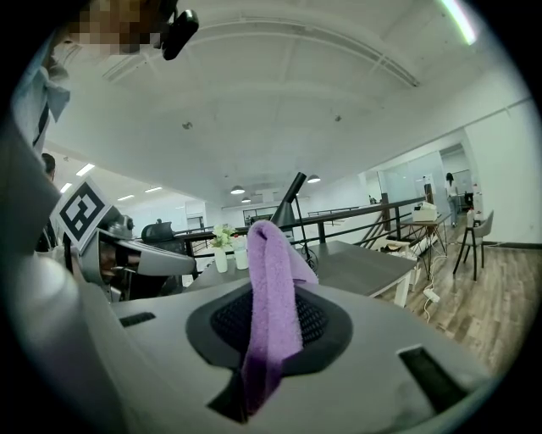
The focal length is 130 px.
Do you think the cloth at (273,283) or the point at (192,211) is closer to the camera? The cloth at (273,283), I think.
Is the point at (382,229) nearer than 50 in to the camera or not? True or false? False
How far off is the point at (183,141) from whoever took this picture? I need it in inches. About 98.7 in.
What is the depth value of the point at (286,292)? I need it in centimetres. I'd say 7.0 cm.
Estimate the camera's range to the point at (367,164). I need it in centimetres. I'd estimate 307.9 cm.
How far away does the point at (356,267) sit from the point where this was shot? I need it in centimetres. The depth is 56.8 cm.
